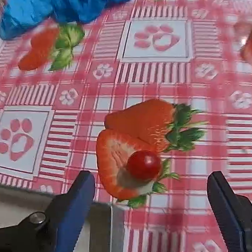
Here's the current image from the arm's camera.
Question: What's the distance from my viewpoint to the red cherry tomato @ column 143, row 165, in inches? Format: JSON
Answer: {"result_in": 5.7}

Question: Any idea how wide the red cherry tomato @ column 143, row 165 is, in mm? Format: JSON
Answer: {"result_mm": 23}

